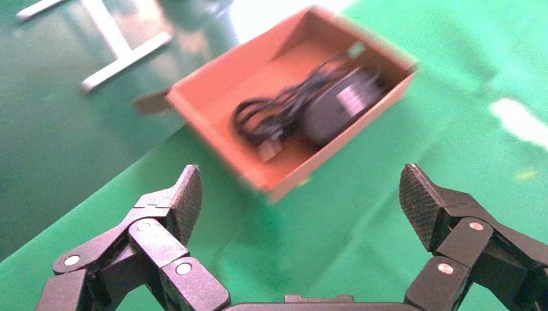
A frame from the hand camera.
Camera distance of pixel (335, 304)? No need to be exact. Depth: 7 cm.
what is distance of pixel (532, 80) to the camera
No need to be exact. The camera is 39 cm from pixel (532, 80).
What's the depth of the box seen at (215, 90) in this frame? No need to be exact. I'd estimate 40 cm.
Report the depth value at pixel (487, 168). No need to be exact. It's roughly 34 cm from the lens.
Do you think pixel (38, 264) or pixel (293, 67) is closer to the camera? Looks like pixel (38, 264).
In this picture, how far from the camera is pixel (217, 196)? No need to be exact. Looks like 35 cm.
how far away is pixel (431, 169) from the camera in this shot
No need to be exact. Estimated at 35 cm.
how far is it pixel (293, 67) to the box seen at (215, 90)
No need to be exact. 12 cm or so.
